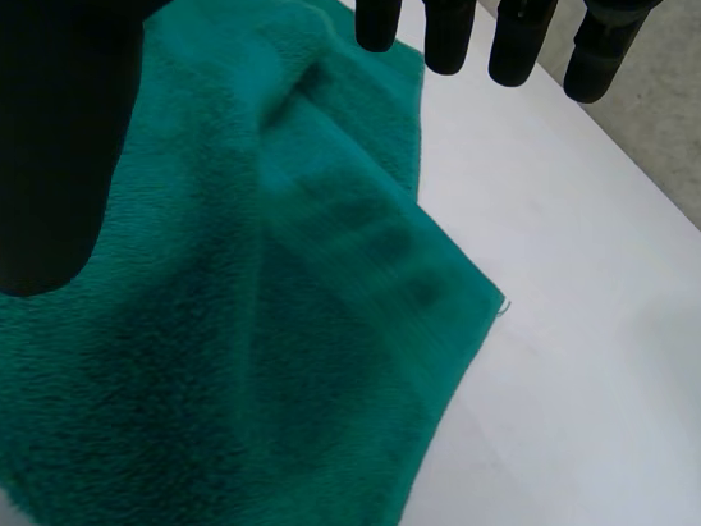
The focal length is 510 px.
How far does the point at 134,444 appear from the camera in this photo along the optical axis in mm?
142

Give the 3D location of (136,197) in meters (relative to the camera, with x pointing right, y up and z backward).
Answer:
(-0.080, 0.025, -0.189)

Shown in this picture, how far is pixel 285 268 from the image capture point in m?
0.216

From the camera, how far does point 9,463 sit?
4.98 inches

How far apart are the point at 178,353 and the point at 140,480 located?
0.040m

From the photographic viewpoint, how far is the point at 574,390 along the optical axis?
0.876ft

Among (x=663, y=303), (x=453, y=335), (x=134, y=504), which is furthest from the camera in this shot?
(x=663, y=303)

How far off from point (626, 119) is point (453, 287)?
51.8cm

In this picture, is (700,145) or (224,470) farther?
(700,145)

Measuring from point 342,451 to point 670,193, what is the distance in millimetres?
615

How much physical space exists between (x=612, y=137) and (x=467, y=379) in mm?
553

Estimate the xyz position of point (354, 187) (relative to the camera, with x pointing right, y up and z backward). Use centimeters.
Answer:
(0.2, 3.9, -26.1)

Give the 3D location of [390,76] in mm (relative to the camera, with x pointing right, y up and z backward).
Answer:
(31, 142, -380)

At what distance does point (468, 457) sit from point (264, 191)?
5.70 inches

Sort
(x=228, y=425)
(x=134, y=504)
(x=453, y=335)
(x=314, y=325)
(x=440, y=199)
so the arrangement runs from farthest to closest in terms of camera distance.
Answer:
(x=440, y=199), (x=453, y=335), (x=314, y=325), (x=228, y=425), (x=134, y=504)

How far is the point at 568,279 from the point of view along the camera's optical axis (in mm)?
338

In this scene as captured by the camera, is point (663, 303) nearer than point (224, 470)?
No

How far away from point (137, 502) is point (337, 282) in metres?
0.118

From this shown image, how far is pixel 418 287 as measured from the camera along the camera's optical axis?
24.8 cm

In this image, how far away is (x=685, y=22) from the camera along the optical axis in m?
0.572

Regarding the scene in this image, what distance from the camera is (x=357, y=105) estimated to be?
327 millimetres

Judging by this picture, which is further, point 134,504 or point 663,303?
point 663,303

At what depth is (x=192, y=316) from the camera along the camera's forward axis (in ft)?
0.566
